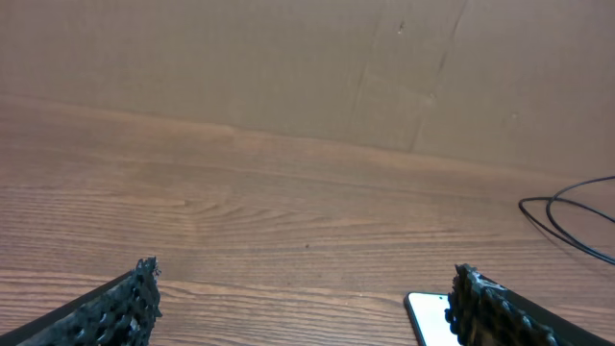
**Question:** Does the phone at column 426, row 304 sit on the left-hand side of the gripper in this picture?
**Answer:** No.

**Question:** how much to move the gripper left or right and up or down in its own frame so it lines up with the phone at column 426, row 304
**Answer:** Right: 0.118 metres; down: 0.180 metres.

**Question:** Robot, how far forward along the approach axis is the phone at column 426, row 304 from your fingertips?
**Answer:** Approx. 0.150 metres.

